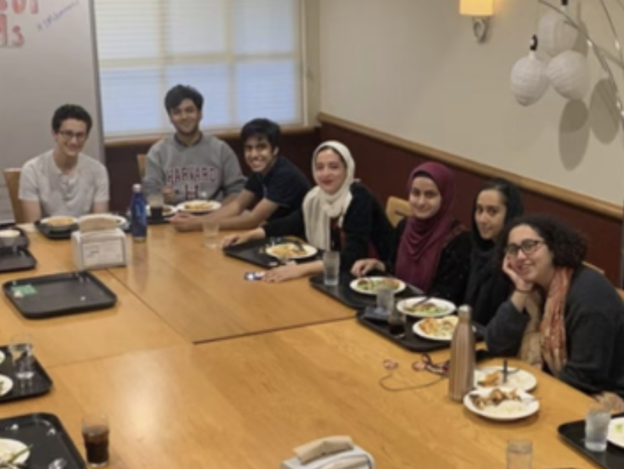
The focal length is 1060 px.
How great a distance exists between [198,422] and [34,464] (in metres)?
0.49

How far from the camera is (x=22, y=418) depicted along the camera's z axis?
9.70ft

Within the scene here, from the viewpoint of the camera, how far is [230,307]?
4.03 metres

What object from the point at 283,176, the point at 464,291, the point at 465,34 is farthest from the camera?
the point at 465,34

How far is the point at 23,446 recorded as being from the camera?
2772 millimetres

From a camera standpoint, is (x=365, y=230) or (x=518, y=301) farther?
(x=365, y=230)

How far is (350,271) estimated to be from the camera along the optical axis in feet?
14.6

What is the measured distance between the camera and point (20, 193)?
5.54 metres

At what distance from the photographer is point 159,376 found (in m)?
3.33

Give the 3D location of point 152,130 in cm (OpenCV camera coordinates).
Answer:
(-116, -76, 791)

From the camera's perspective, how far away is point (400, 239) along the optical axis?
186 inches

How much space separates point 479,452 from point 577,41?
331 cm

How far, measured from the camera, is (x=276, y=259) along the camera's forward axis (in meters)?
4.63

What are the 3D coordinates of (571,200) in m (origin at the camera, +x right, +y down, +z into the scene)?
(1.42, -0.18, 5.69)

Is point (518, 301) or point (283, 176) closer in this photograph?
point (518, 301)

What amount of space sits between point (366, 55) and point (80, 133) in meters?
2.91

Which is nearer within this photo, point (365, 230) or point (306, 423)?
point (306, 423)

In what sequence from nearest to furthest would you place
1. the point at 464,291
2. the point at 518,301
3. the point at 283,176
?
the point at 518,301
the point at 464,291
the point at 283,176

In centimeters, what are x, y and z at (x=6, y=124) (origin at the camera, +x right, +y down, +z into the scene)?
(-195, -69, 696)

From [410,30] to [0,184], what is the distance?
2.87 m

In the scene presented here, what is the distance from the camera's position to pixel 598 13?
17.9ft

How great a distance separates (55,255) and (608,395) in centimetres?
264

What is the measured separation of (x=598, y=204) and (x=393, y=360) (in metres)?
2.51
